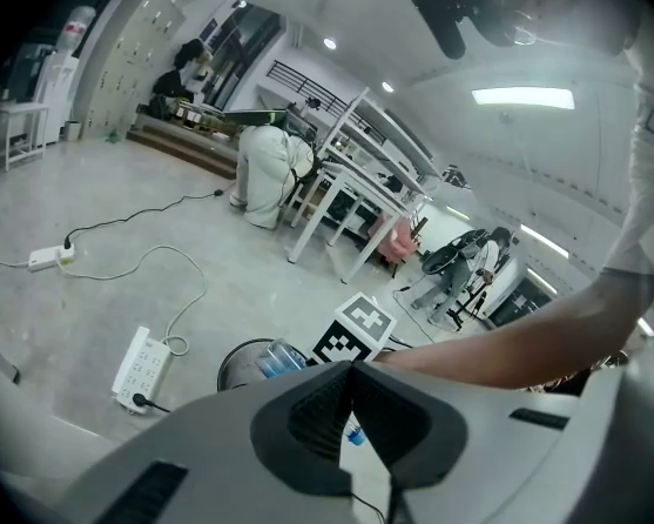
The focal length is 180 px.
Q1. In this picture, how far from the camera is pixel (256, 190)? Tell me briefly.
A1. Somewhere near 4.5ft.

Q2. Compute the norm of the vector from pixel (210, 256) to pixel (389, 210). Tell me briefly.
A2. Roughly 3.9ft.

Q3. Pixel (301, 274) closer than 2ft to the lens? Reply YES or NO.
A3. NO.

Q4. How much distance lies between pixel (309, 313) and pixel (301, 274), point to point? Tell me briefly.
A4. 1.2ft

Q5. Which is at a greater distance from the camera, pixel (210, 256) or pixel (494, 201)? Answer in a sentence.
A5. Pixel (494, 201) lies farther out.

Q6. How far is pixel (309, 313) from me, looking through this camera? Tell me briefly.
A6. 3.2ft from the camera.

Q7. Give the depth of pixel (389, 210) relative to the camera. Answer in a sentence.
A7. That's 4.0ft.

